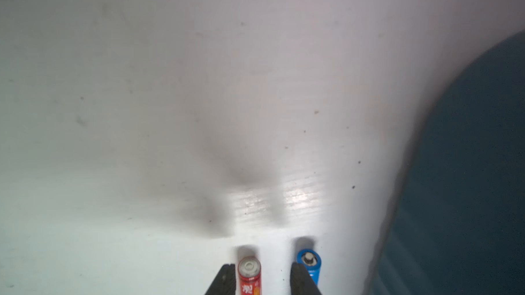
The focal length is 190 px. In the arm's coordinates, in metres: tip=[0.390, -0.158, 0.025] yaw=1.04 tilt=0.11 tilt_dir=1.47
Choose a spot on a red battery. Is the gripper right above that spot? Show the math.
Red battery: pixel (250, 294)
Where the gripper would land: (262, 244)
Offset right in the image ≈ -0.008 m
Offset up in the image ≈ -0.022 m
Image right, in the arm's axes = (cos(yaw), sin(yaw)) = (cos(1.04), sin(1.04)) = (0.506, 0.862)
Image up, in the arm's axes = (-sin(yaw), cos(yaw)) = (-0.862, 0.506)
Move = offset right × image right + offset up × image up = -0.008 × (0.506, 0.862) + (-0.022) × (-0.862, 0.506) = (0.015, -0.018) m
New position = tip + move = (0.390, -0.158) + (0.015, -0.018) = (0.405, -0.176) m
Length of the move = √(0.015² + (-0.018)²) = 0.023 m
Lined up (within 0.02 m)? 0.023 ≥ 0.02, so no
